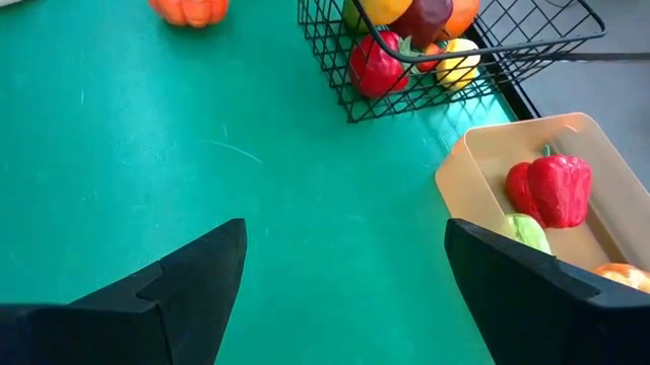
The end effector points straight at the fruit at (x=459, y=16) after shifting 0.158m to the right and 0.103m up.
The end effector points straight at the tan tray at (x=610, y=238) after shifting 0.303m to the right and 0.130m down.
Laterally, the red pepper at (x=546, y=183) lies away from the gripper tips by 0.205m to the right.
The approach-axis offset between the TCP and the fruit at (x=459, y=16) is 0.358m.
The approach-axis offset between the TCP and the tan tray at (x=610, y=238) is 0.217m.
